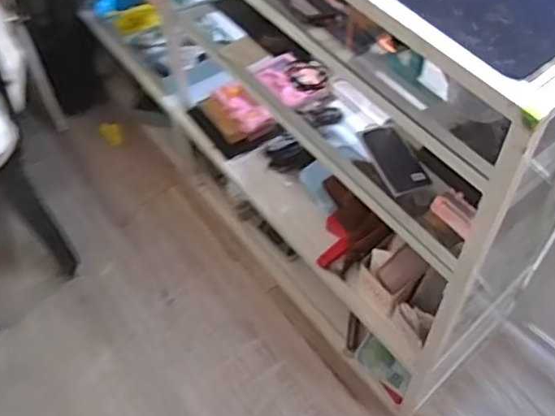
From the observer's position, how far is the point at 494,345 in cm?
151.9

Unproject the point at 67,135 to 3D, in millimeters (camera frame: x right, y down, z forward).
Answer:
(-605, -230, 1843)

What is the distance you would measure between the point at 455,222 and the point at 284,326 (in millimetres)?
694

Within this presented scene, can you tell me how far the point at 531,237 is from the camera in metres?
1.270

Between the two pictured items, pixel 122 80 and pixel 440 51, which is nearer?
pixel 440 51

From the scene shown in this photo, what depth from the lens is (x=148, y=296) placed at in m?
1.631

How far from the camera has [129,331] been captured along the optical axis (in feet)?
5.210

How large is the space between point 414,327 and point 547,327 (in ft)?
1.676

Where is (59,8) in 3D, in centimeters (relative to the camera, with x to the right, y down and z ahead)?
(-60.6, -57.4, 170.5)

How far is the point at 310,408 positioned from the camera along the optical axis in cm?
145.7

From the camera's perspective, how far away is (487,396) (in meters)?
1.430

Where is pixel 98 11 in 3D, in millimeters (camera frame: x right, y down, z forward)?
(-499, -565, 1691)

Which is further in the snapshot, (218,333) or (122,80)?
(122,80)

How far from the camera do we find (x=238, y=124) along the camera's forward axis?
149.2 centimetres

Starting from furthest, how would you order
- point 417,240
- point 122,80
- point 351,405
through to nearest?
point 122,80
point 351,405
point 417,240

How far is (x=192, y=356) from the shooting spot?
1542 mm

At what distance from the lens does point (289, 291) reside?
159.7 centimetres

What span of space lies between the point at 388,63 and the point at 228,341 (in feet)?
2.591

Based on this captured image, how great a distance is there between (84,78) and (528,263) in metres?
1.389

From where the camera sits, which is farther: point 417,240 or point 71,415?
point 71,415

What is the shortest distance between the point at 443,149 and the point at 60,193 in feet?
4.409

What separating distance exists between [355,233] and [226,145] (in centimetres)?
44.2

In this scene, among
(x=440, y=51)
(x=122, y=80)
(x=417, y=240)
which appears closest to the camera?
(x=440, y=51)
